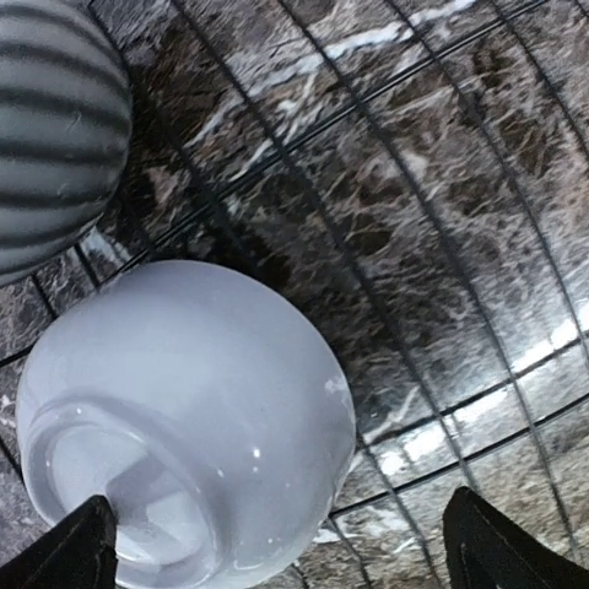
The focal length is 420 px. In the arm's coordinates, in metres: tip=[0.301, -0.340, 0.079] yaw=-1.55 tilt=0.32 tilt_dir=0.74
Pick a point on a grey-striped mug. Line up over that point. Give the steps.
Grey-striped mug: at (14, 103)
Going straight down, the gripper lands at: (286, 505)
Error right in the picture ≈ -0.050 m
Error up in the picture ≈ 0.098 m
Picture right, in the arm's axes = (cos(yaw), sin(yaw)) = (cos(-1.55), sin(-1.55)) = (0.021, -1.000)
Picture up, in the arm's axes = (-sin(yaw), cos(yaw)) = (1.000, 0.021)
Move = error right × picture right + error up × picture up = -0.050 × (0.021, -1.000) + 0.098 × (1.000, 0.021) = (0.097, 0.052) m
Target = tip + move = (0.301, -0.340) + (0.097, 0.052) = (0.398, -0.288) m
Distance to move = √(0.097² + 0.052²) = 0.110 m
Lined up before moving (within 0.02 m)? 0.110 ≥ 0.02, so no
